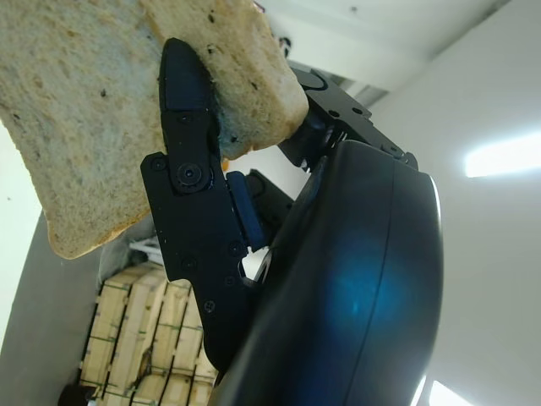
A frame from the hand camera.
How far into the scene is pixel (136, 260), counting from the camera, in meters?

2.75m from the camera.

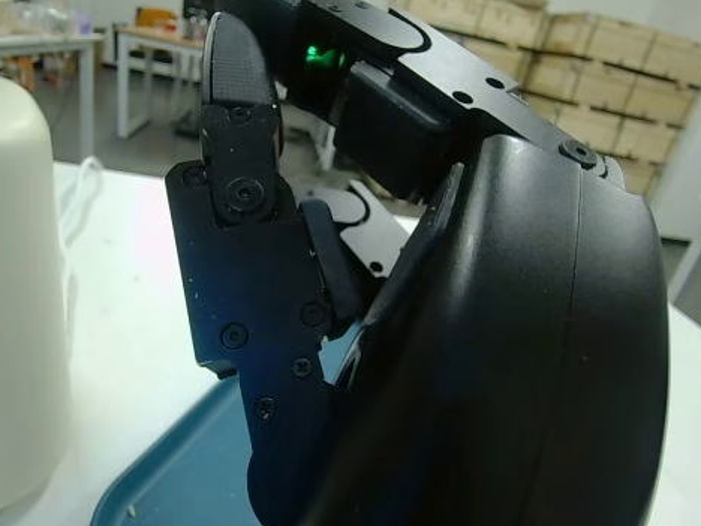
How far into the scene is pixel (695, 381), counting from the camera, in meters?

0.44m from the camera.

